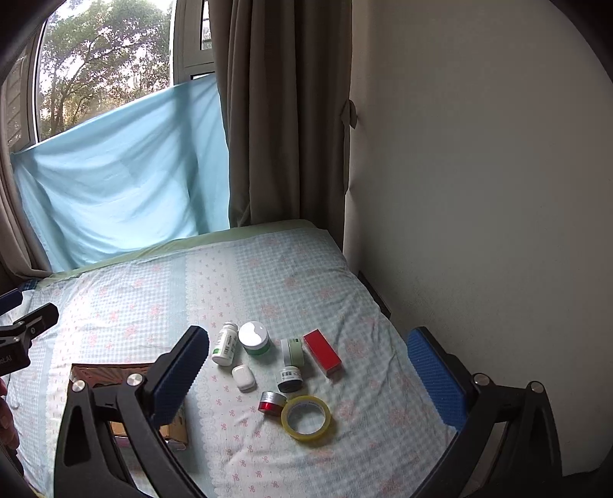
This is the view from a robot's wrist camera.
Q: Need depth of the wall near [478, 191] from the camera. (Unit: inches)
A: 15.5 inches
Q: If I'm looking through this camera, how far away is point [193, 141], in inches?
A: 32.4 inches
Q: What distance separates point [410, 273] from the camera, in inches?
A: 27.1 inches
